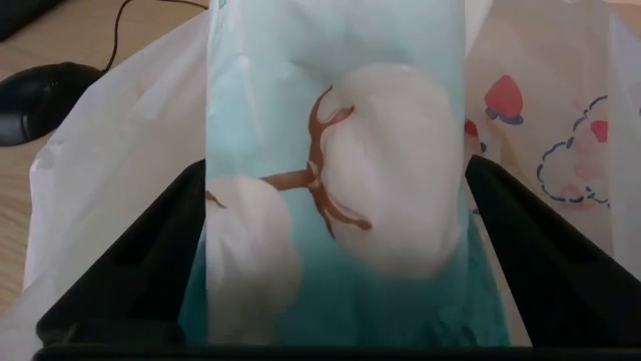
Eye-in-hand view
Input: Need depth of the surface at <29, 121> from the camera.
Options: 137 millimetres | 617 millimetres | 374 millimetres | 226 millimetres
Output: 226 millimetres
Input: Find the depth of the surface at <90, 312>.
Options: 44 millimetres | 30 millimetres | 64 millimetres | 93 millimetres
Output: 64 millimetres
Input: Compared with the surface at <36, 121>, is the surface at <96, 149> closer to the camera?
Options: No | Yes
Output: Yes
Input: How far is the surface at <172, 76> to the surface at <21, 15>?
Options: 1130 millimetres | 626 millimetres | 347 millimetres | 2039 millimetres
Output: 347 millimetres
